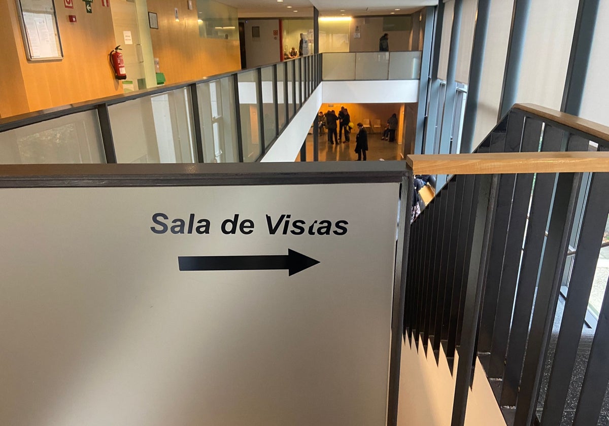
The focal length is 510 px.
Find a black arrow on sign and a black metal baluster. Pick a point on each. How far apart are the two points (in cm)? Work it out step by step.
Black arrow on sign: pixel (248, 262), depth ≈ 140.8 cm
Black metal baluster: pixel (529, 270), depth ≈ 151.7 cm
Difference across the image ≈ 81.6 cm
Depth difference = 151.7 − 140.8 = 10.9 cm
Straight-line distance = √(difference across the image² + depth difference²) = √(81.6² + 10.9²) = 82.3 cm
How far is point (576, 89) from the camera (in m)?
2.256
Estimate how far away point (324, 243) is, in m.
1.403
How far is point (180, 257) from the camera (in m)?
1.405
